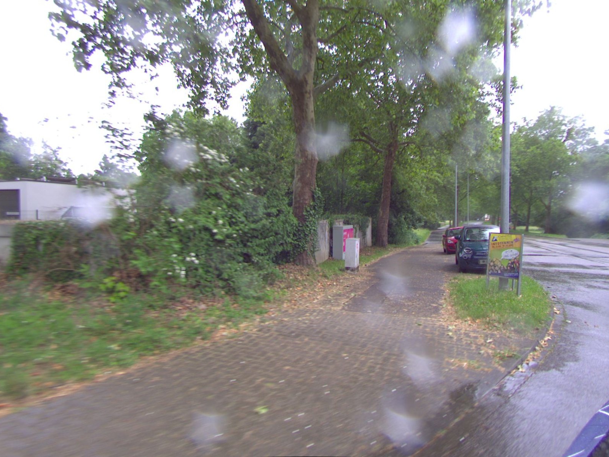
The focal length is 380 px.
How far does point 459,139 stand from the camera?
19.4 metres

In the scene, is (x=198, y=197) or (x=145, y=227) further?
(x=198, y=197)

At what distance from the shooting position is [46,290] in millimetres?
5841

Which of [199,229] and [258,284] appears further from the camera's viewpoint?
[258,284]

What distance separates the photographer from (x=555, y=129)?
187ft

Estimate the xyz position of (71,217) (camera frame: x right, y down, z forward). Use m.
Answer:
(-3.50, -0.16, 5.69)

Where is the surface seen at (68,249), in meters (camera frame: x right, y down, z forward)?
(-3.67, 0.32, 5.90)

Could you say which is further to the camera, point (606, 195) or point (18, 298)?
point (606, 195)

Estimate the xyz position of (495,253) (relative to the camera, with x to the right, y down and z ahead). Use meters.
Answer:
(4.00, 0.51, 7.90)

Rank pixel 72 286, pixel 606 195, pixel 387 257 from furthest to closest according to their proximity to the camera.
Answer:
pixel 606 195 → pixel 387 257 → pixel 72 286

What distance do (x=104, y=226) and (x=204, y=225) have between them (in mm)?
1498

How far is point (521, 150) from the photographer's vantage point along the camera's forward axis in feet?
193

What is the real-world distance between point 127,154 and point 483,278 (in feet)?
26.6

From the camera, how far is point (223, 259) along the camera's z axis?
7.49m

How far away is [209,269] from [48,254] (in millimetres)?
2541

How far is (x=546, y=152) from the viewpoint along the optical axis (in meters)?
56.1

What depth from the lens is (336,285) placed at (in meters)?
8.90

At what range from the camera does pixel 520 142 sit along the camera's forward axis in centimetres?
5228

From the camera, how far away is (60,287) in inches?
232

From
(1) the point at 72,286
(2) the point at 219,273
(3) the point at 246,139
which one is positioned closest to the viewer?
(1) the point at 72,286

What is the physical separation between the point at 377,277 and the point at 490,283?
130 inches

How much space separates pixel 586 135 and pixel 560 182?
8.91 m

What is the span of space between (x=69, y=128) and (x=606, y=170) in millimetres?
60116
